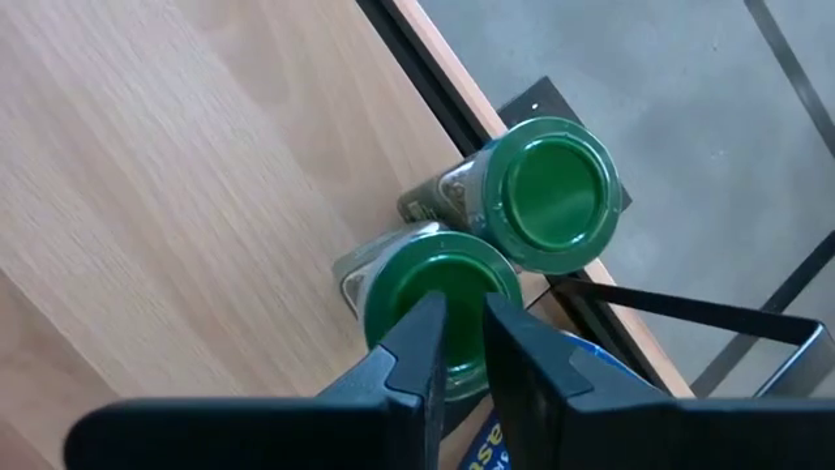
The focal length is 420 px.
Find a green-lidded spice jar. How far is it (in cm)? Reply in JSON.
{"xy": [529, 195], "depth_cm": 11.2}
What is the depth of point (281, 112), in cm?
19.8
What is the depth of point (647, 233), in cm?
126.2
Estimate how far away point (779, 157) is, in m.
1.392
